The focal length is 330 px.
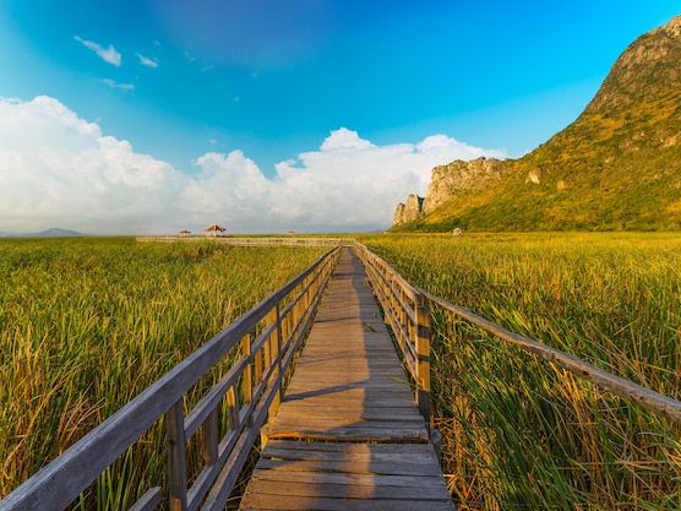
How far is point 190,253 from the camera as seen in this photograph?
2333 cm

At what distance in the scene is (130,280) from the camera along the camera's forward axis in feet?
31.9

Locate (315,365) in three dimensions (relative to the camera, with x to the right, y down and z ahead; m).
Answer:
(-0.38, 1.64, 4.92)

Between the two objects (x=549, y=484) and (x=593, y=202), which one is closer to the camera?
(x=549, y=484)

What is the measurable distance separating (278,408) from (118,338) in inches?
92.3

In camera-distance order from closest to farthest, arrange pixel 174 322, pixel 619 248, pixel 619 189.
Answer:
pixel 174 322
pixel 619 248
pixel 619 189

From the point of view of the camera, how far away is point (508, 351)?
3402mm

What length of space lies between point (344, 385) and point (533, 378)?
2.16m

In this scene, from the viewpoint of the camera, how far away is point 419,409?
141 inches

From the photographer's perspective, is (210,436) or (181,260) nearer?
(210,436)

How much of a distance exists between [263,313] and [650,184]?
96132 millimetres

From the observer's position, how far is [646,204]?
6626 centimetres

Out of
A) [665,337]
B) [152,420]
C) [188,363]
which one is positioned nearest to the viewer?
[152,420]

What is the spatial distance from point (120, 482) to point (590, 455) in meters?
3.01

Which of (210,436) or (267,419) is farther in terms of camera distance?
(267,419)

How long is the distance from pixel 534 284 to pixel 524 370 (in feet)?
10.9

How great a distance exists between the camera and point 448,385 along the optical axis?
414 cm

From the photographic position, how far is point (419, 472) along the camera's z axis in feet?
8.90

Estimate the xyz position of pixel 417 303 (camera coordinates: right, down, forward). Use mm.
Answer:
(824, 525, 3684)

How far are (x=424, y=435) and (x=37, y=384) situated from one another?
3.39 m

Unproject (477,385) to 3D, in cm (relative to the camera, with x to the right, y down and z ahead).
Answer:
(123, 118, 309)

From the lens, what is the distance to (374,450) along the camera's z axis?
2.99 m

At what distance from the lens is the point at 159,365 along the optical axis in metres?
3.83
